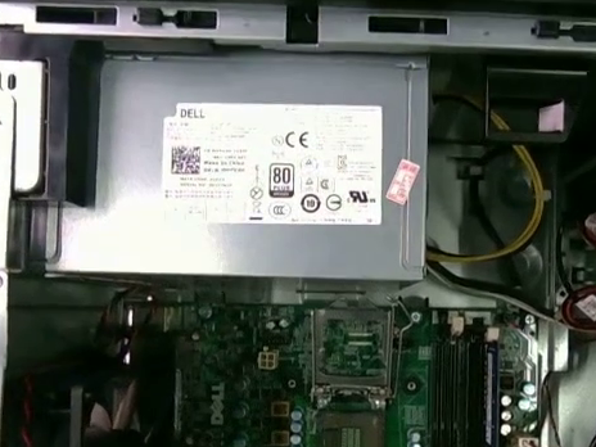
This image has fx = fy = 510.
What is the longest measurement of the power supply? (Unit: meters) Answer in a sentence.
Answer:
The true length of the power supply, not its pixel size, is 0.115 m.
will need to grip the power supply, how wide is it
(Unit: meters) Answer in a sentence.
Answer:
A grasp on the power supply requires a jaw opening of about 0.079 m.
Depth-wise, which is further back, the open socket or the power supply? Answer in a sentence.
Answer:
Comparing the power supply and the open socket, the more distant object is the open socket.
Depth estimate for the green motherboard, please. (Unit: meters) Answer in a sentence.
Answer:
From the viewpoint of this photo, the green motherboard is 0.316 m away.
